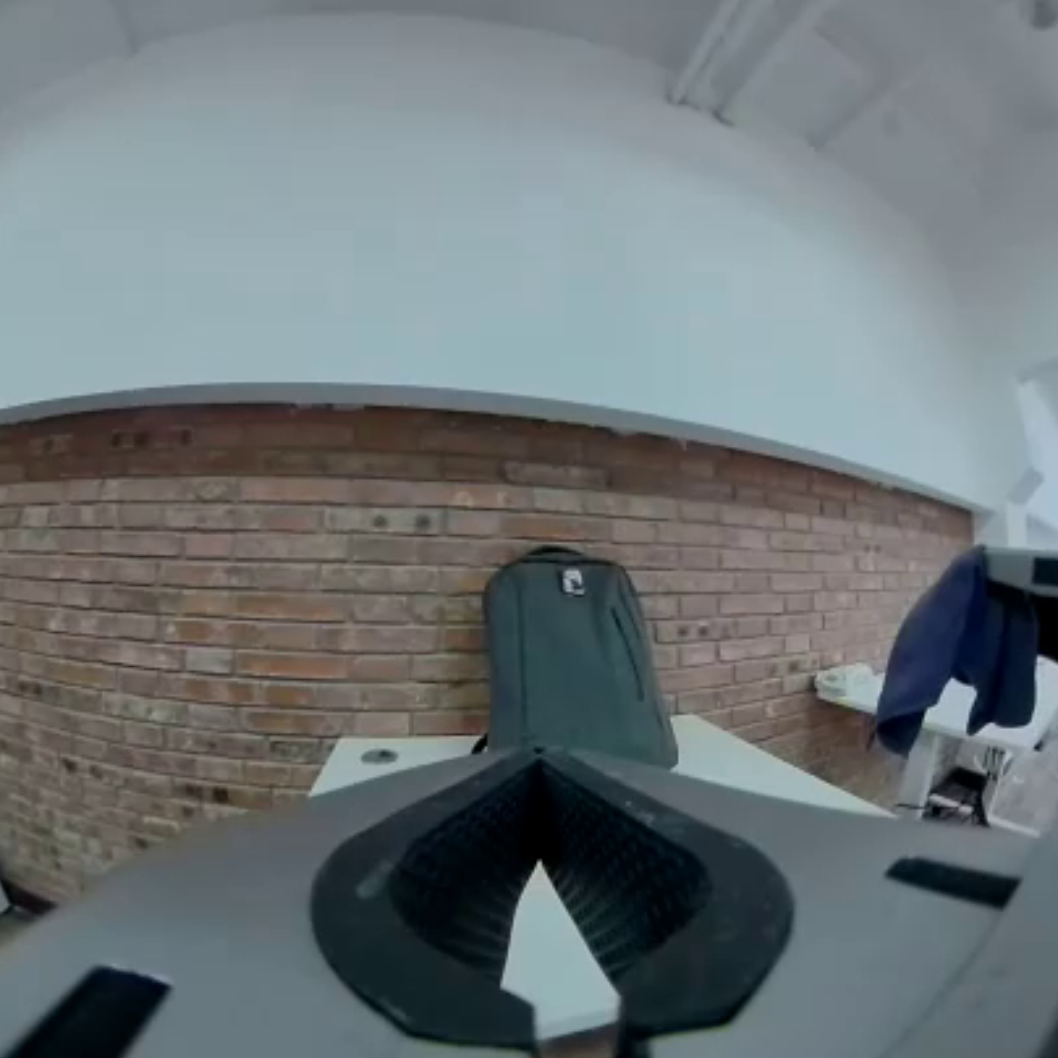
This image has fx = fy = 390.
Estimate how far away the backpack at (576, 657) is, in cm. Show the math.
Real size ≈ 26.2 cm
Endpoints: (492, 659), (651, 656)
Size in pixels = √((651 − 492)² + (659 − 656)²) = 159 px
Depth = focal length × real size / size in pixels = 390 × 26.2 / 159 = 64.3 cm
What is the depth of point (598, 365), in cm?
71.0
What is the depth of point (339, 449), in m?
0.742
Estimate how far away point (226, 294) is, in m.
0.555
